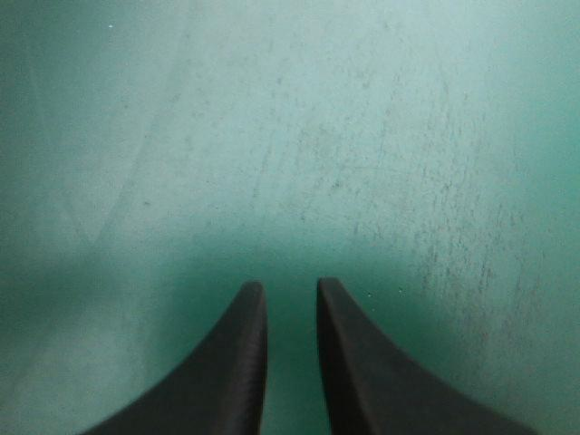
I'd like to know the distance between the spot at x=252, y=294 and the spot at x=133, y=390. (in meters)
0.157 m
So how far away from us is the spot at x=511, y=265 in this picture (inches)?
It's roughly 15.6 in from the lens.
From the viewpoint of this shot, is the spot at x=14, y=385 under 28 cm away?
yep
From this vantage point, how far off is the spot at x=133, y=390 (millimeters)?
Looks like 227 mm.
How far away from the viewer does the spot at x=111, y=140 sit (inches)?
About 9.0 in.
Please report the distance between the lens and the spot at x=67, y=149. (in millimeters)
It's about 219 mm away.
